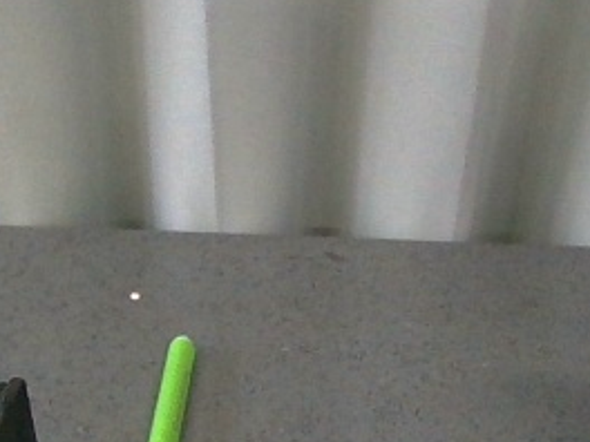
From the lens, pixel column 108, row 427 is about 48.3 cm away.
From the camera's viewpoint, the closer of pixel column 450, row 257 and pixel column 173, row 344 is pixel column 173, row 344.
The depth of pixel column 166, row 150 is 63.7 cm.
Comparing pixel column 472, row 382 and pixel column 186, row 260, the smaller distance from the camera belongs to pixel column 472, row 382.
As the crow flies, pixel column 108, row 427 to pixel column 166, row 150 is 22.4 cm.
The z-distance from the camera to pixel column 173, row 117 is 61.8 cm.
